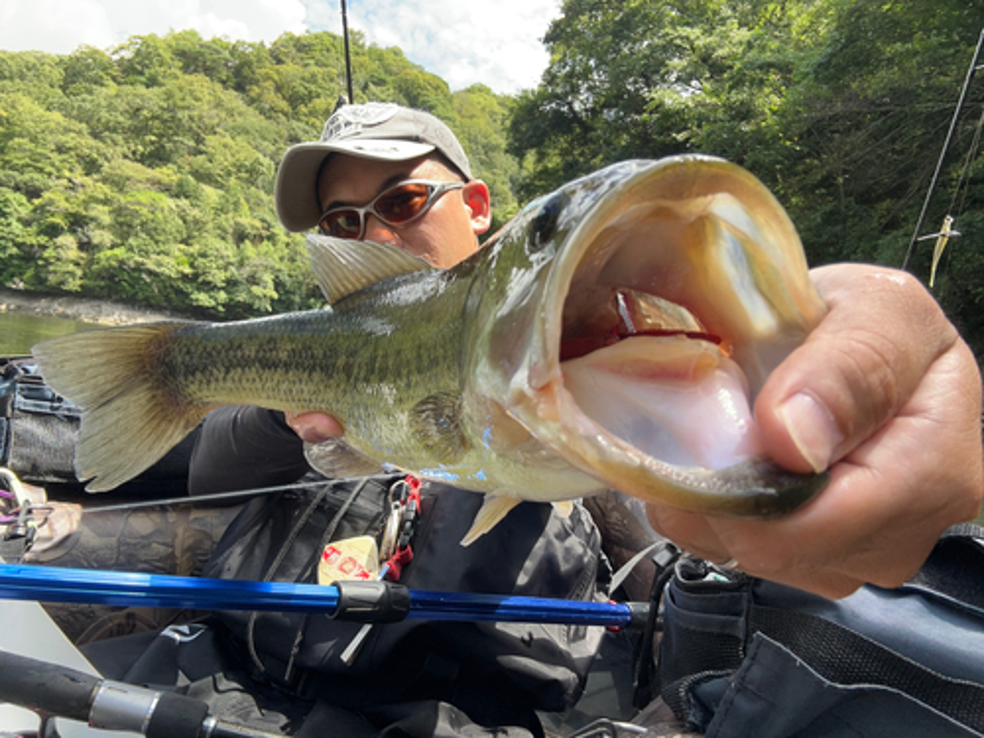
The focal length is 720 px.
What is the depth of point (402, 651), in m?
0.49
